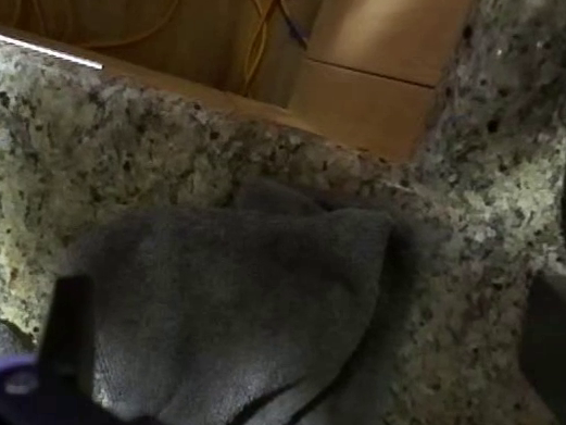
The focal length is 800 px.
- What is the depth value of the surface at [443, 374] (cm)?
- approximately 52.0 cm
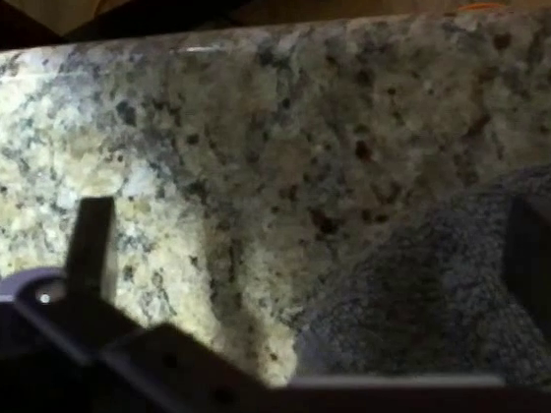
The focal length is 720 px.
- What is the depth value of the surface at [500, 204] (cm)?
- approximately 21.4 cm
